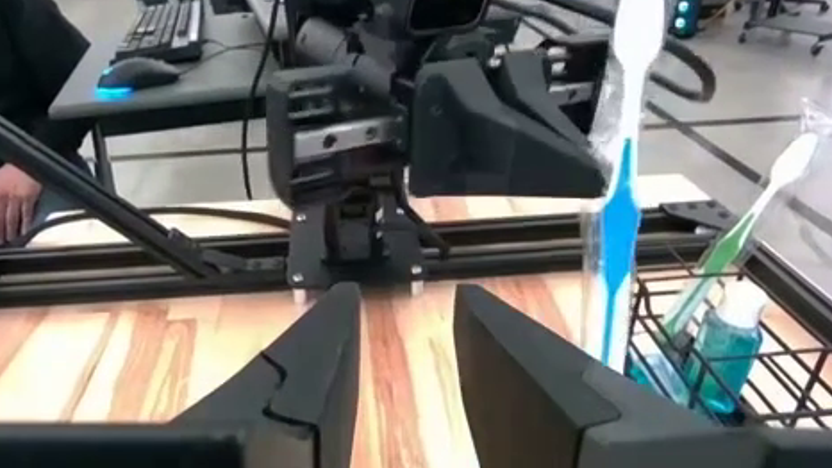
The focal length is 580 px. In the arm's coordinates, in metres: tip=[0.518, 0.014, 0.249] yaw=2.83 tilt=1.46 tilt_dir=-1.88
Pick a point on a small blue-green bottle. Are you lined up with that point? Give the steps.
Small blue-green bottle: at (723, 343)
Spot straight below the gripper: below the picture
Gap right in the picture ≈ 0.208 m
Gap up in the picture ≈ 0.187 m
Picture right, in the arm's axes = (cos(yaw), sin(yaw)) = (cos(2.83), sin(2.83)) = (-0.952, 0.307)
Picture up, in the arm's axes = (-sin(yaw), cos(yaw)) = (-0.307, -0.952)
Move = gap right * picture right + gap up * picture up = 0.208 * (-0.952, 0.307) + 0.187 * (-0.307, -0.952) = (-0.255, -0.114) m
Goal = tip + move = (0.518, 0.014) + (-0.255, -0.114) = (0.263, -0.100) m
Length of the move = sqrt((-0.255)^2 + (-0.114)^2) = 0.279 m
Lined up (within 0.02 m)? 0.279 >= 0.02, so no
